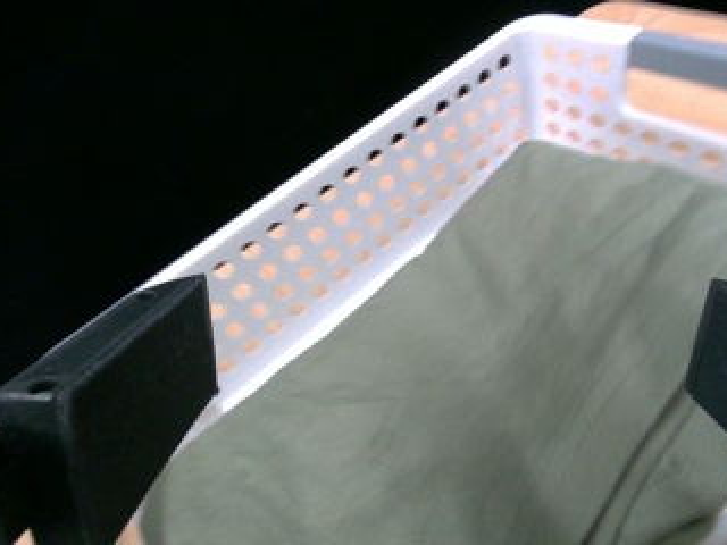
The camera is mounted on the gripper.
Q: Is pixel (x=666, y=287) nearer the camera than pixel (x=346, y=493) is? True or false?
A: True.
Q: In this picture, how far from the camera is pixel (x=503, y=319) (centimetres)? Digits only.
A: 18.8
Q: What is the distance between the camera and pixel (x=335, y=296) (centimetres)? Digits only.
A: 27.1
